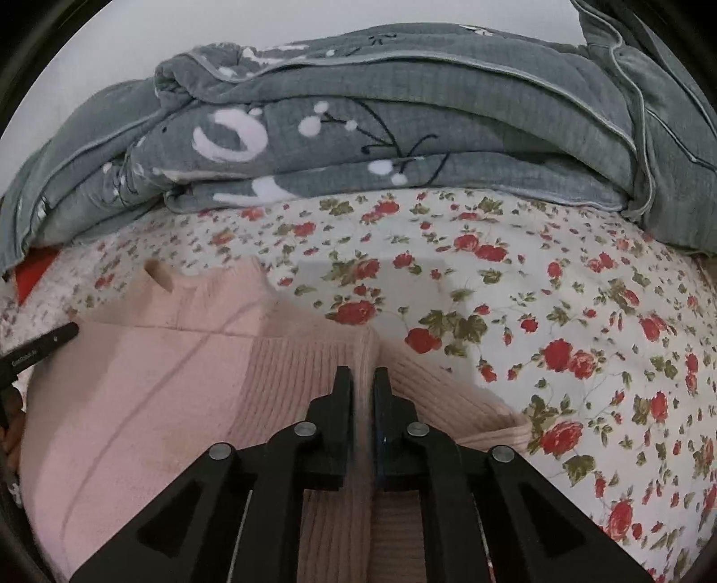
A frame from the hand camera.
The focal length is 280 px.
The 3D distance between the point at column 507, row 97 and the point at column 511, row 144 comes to 0.051 m.
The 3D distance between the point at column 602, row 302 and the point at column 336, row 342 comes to 0.177 m.
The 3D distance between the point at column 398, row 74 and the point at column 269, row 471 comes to 0.274 m.
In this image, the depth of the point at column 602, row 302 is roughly 0.136 m.
